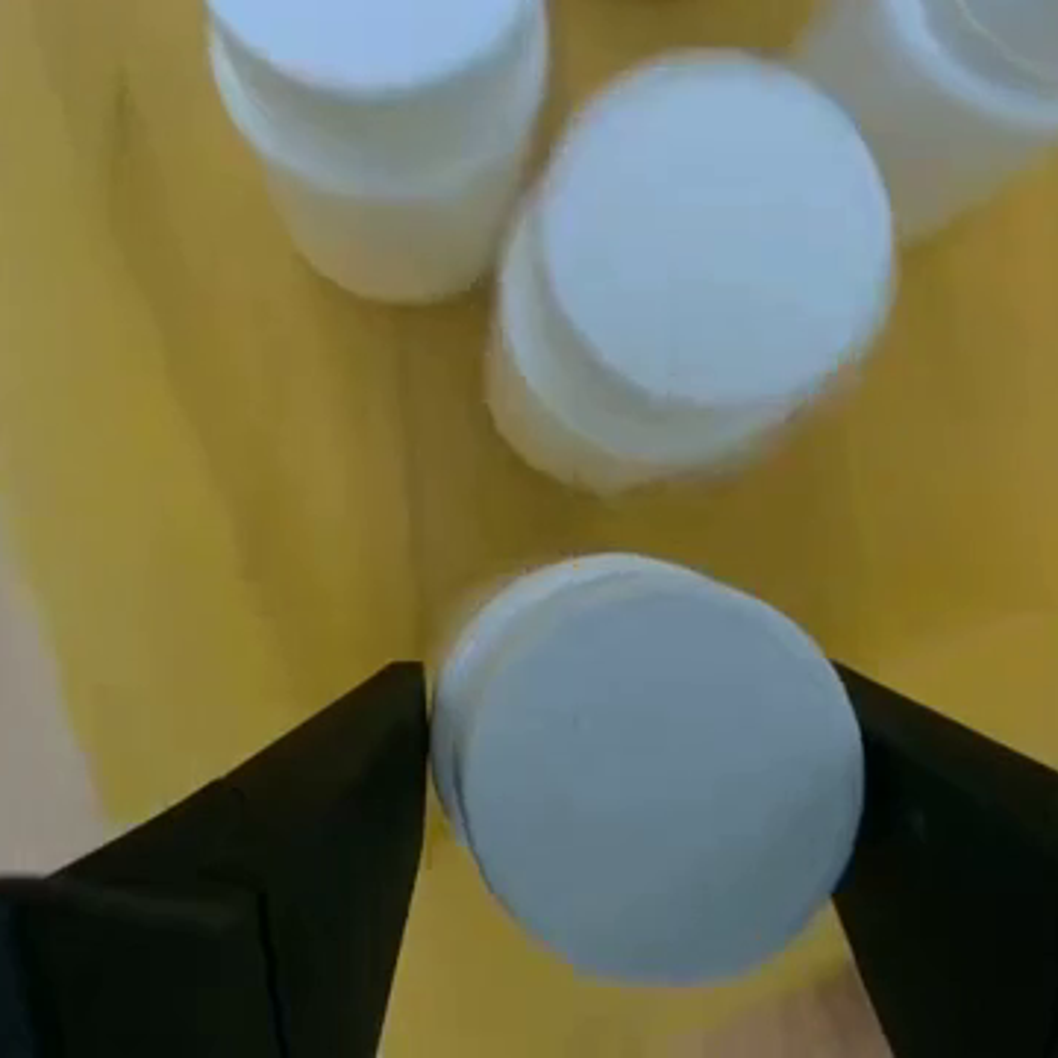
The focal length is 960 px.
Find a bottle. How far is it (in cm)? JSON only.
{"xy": [380, 92], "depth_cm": 9.2}
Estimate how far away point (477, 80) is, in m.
0.095
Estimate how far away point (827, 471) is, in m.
0.169
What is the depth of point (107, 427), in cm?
15.8
